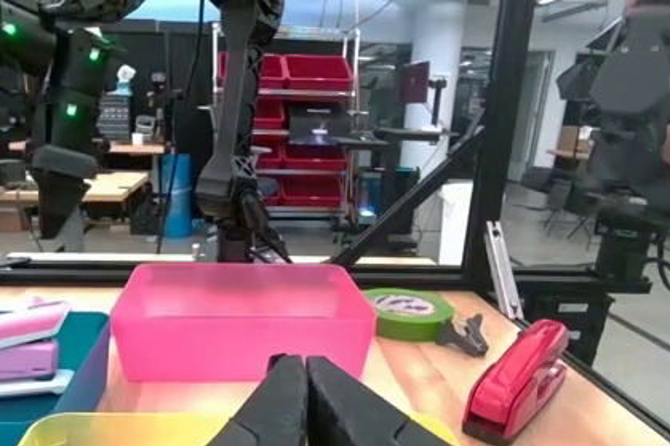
To center on the red stapler at 517,386, the arm must translate right.
The red stapler at 517,386 lies at roughly forty-one centimetres from the camera.
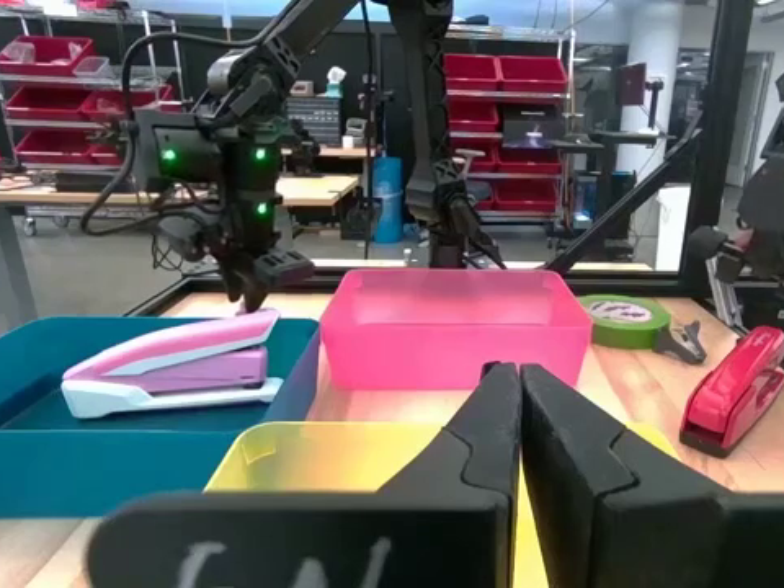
To center on the red stapler at 735,394, the arm must translate right.
The red stapler at 735,394 lies at roughly forty-one centimetres from the camera.
